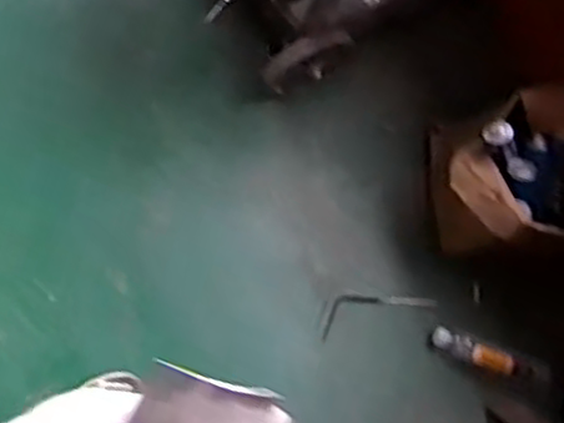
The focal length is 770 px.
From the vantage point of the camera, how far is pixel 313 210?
5.427 ft

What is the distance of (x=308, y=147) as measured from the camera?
169.4 centimetres

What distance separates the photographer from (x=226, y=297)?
1560mm

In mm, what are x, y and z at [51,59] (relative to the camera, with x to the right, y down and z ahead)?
(-511, -339, 1631)

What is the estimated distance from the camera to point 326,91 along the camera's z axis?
1.702 meters

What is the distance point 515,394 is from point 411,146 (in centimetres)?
50.3

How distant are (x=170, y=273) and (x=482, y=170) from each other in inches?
23.81

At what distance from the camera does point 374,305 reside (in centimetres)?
161.8

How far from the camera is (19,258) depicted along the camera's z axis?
4.888 ft

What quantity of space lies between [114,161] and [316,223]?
0.431 m

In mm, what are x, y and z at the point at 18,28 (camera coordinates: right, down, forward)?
(-596, -417, 1639)

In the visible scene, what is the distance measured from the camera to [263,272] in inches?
62.68

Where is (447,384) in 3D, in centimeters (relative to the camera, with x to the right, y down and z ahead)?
(28.2, 31.3, 160.5)

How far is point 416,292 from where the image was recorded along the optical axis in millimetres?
1645

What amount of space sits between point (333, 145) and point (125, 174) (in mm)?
446

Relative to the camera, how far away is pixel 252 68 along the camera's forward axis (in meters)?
1.689
